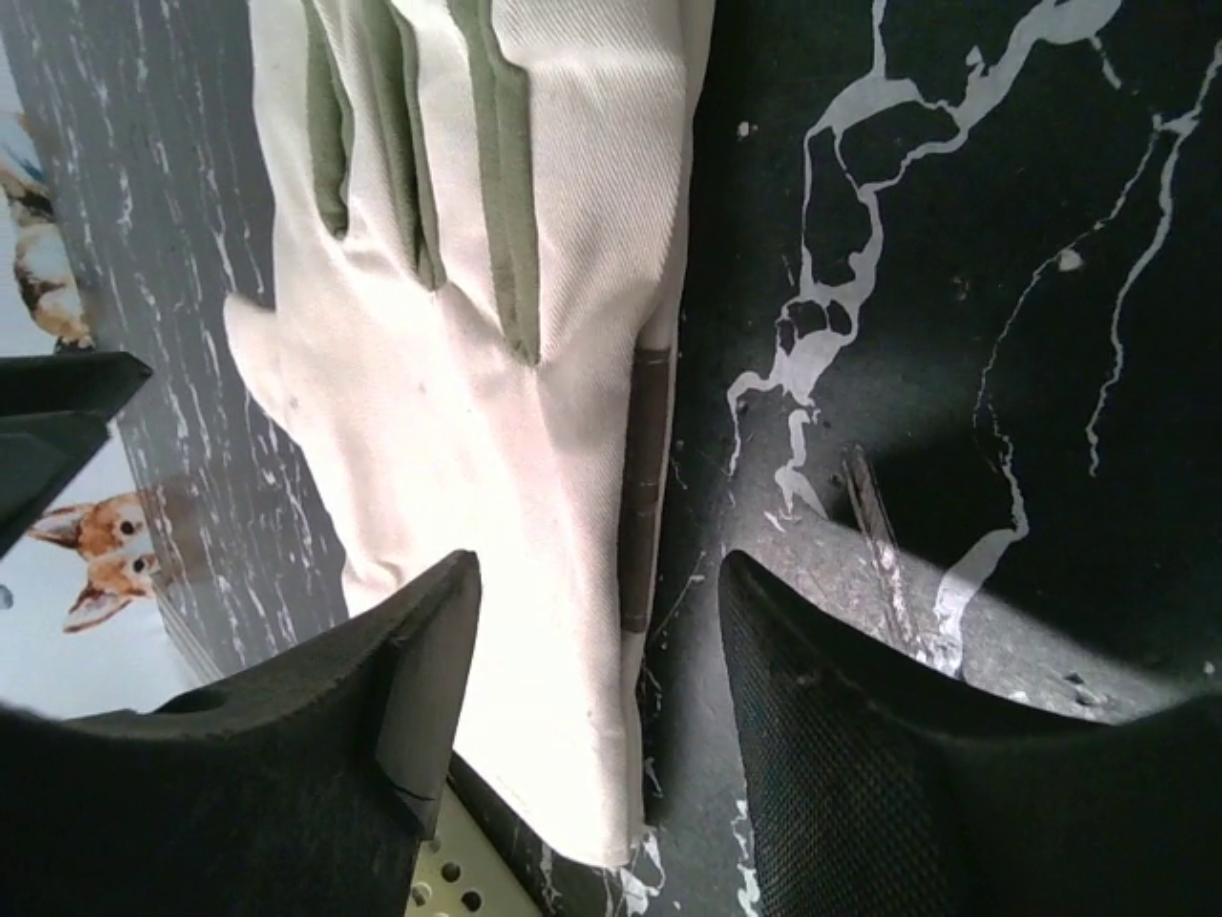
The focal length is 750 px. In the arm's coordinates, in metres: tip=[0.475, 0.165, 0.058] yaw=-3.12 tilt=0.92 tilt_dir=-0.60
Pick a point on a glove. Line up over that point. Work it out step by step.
Glove: at (478, 157)
Going straight down, the gripper lands at: (717, 511)
Gap right in the picture ≈ -0.045 m
Gap up in the picture ≈ 0.075 m
Picture right, in the arm's axes = (cos(yaw), sin(yaw)) = (cos(-3.12), sin(-3.12)) = (-1.000, -0.022)
Picture up, in the arm's axes = (-sin(yaw), cos(yaw)) = (0.022, -1.000)
Move = gap right × picture right + gap up × picture up = -0.045 × (-1.000, -0.022) + 0.075 × (0.022, -1.000) = (0.047, -0.074) m
Goal = tip + move = (0.475, 0.165) + (0.047, -0.074) = (0.522, 0.091) m
Distance to move = √(0.047² + (-0.074)²) = 0.088 m
Lined up already (within 0.02 m)? 0.088 ≥ 0.02, so no
